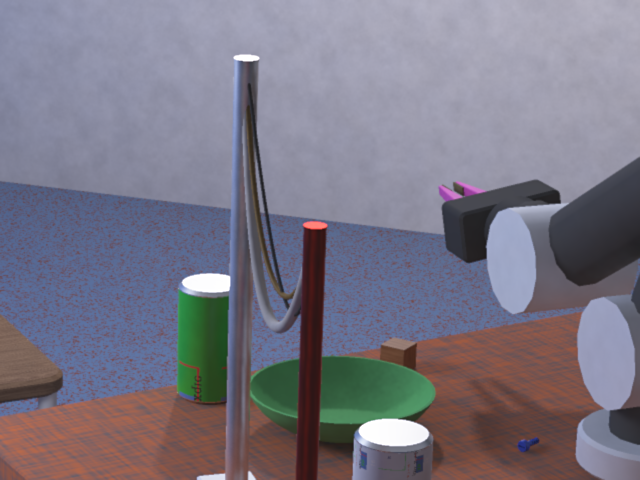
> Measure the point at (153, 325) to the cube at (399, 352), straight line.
About 2.48m
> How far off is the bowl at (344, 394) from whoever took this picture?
About 2.09m
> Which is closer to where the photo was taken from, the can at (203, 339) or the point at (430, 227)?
The can at (203, 339)
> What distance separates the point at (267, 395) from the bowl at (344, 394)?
About 0.09m
